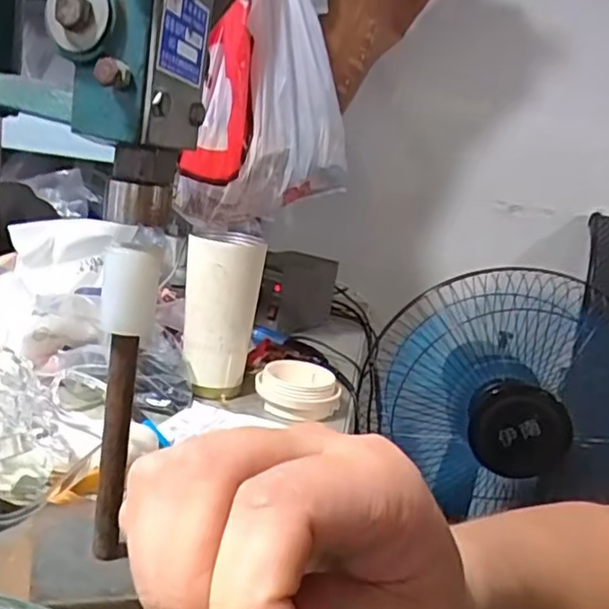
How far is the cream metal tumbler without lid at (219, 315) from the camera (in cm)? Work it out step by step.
Edge pixels: (229, 232), (214, 399)
True span: about 17.6 cm
Apparent span = sqrt((229 - 214)^2 + (399 - 232)^2) = 168 px
Focal length: about 630 px
Depth = focal length * true span / apparent span = 630 * 17.6 / 168 = 66.0 cm
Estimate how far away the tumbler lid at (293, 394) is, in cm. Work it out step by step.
Edge pixels: (255, 390), (341, 390)
True span: about 9.0 cm
Apparent span = 341 - 255 = 86 px
Depth = focal length * true span / apparent span = 630 * 9.0 / 86 = 65.9 cm
